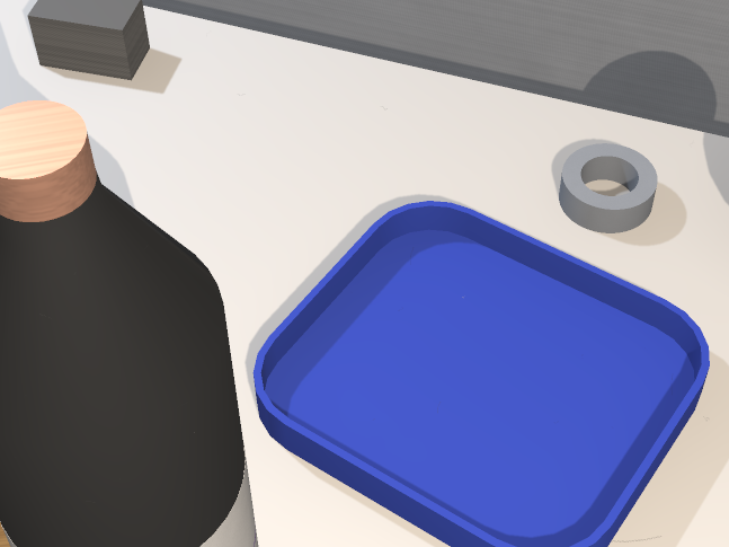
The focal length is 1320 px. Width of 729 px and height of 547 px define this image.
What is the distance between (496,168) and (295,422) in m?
0.212

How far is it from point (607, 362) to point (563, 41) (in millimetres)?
619

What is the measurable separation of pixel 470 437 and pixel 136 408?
301 millimetres

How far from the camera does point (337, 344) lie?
2.250 feet

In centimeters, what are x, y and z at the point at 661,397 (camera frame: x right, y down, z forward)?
(14.8, 6.2, 66.2)

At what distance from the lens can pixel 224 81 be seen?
2.718 feet

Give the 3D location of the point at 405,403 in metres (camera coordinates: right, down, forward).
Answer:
(0.020, 0.065, 0.661)

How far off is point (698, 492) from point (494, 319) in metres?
0.137

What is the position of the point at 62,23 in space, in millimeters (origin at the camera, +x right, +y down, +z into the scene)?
(-187, -155, 809)

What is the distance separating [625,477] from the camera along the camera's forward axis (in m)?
0.631

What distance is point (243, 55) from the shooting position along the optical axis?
2.772ft

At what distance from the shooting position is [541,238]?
737mm

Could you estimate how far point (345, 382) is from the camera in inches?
26.35

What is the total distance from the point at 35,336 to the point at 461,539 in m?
0.295

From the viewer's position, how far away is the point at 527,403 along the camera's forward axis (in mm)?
660

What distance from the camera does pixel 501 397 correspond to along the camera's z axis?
2.174 feet

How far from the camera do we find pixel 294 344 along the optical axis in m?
0.686

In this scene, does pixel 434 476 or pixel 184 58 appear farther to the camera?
pixel 184 58
